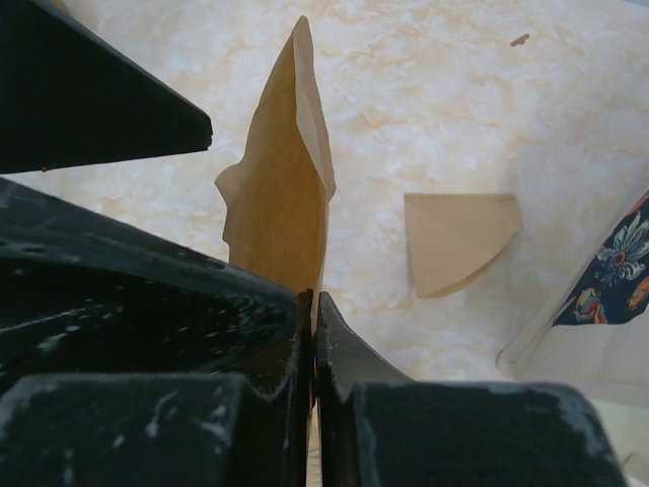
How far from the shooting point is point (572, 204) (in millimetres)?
408

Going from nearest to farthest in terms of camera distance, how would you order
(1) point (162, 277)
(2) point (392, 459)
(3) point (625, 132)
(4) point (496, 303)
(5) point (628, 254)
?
(2) point (392, 459) < (1) point (162, 277) < (5) point (628, 254) < (4) point (496, 303) < (3) point (625, 132)

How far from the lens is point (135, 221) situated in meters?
0.453

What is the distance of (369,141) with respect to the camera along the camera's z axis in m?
0.447

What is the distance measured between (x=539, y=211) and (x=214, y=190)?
0.353 meters

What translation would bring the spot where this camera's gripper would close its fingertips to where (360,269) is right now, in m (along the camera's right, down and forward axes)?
(0.041, 0.003, 0.265)

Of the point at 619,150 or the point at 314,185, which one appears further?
the point at 619,150

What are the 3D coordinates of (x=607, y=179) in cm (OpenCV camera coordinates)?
(29.7, -7.1, 41.1)

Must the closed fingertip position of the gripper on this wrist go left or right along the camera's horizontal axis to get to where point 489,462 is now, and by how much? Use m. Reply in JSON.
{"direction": "right", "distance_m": 0.016}

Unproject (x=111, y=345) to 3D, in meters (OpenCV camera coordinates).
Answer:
(-0.036, 0.017, 0.067)

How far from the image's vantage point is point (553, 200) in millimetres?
412

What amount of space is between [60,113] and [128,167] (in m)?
0.384

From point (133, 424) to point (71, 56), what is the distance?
123 mm

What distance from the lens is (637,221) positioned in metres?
0.321

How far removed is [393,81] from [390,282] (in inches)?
9.30

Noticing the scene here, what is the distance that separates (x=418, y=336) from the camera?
1.289ft

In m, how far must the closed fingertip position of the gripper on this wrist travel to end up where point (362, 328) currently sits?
0.262

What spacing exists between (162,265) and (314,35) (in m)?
0.502

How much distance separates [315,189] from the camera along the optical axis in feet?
0.425

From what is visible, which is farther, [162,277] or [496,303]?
[496,303]

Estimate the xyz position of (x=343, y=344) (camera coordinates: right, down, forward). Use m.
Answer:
(0.004, 0.023, 0.094)

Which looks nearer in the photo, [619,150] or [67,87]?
[67,87]

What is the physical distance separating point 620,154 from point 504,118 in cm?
12.4

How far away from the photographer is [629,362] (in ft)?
0.763

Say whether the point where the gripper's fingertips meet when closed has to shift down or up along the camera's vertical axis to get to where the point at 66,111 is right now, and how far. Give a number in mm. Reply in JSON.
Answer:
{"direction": "up", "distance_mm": 62}

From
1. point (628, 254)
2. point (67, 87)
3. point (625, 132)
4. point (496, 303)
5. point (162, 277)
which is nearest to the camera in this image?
point (162, 277)

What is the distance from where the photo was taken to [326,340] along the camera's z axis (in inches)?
3.79
